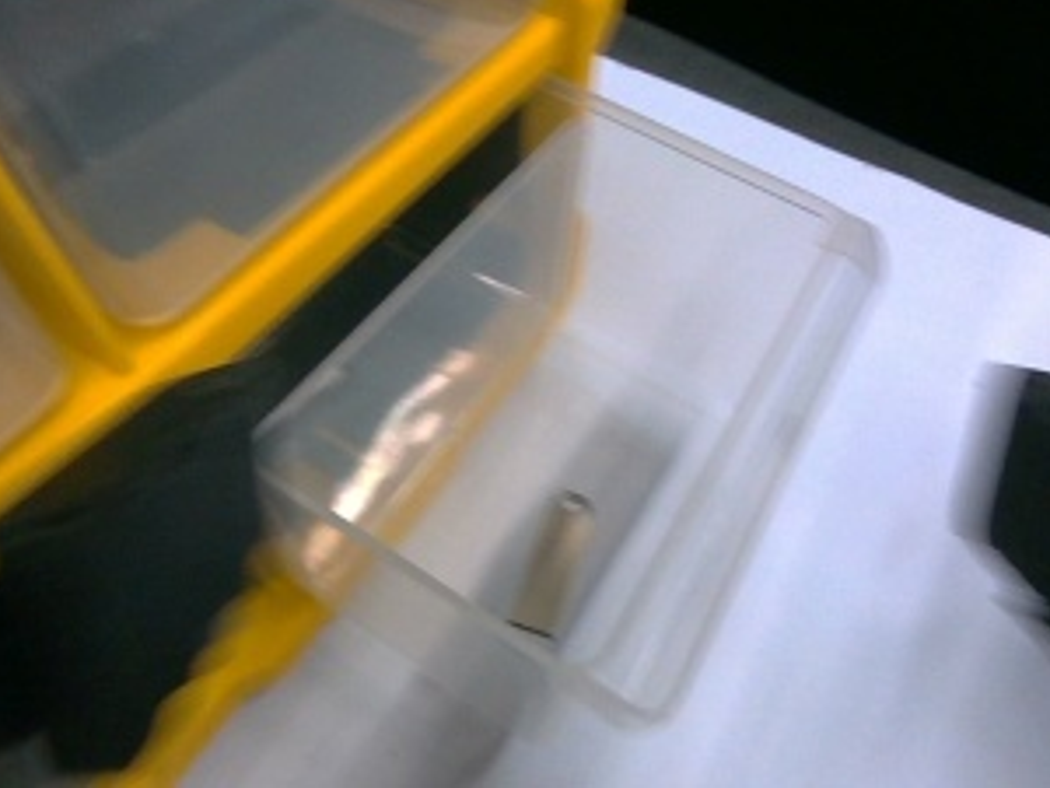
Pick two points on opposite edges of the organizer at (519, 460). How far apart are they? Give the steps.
Real span ≈ 8.1 cm
Opposite edges: (365, 323), (765, 509)
Span in pixels = √((765 - 365)² + (509 - 323)²) = 441 px
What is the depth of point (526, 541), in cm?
22.8
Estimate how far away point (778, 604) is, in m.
0.222
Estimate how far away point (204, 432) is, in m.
0.077
